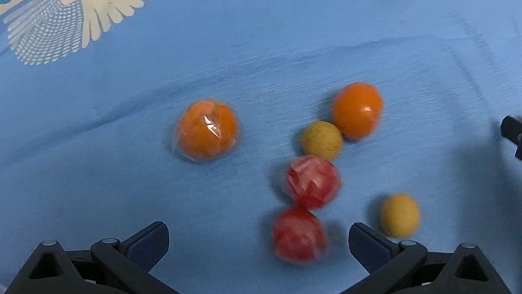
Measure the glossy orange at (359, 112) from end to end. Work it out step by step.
Actual size ≈ 3.4 cm
Edges: (341, 89), (374, 130)
Size in pixels = √((374 - 341)² + (130 - 89)²) = 53 px
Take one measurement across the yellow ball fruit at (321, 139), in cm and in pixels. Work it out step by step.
Actual size ≈ 2.6 cm
Edges: (301, 134), (342, 145)
Size in pixels = √((342 - 301)² + (145 - 134)²) = 42 px
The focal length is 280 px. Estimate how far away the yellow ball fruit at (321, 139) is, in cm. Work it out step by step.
Depth = focal length × actual size / size in pixels = 280 × 2.6 / 42 = 17.3 cm
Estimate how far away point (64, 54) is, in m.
0.228
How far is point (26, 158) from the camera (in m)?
0.186
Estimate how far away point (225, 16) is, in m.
0.229
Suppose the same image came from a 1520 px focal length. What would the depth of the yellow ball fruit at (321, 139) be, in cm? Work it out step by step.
Depth = focal length × actual size / size in pixels = 1520 × 2.6 / 42 = 94.1 cm
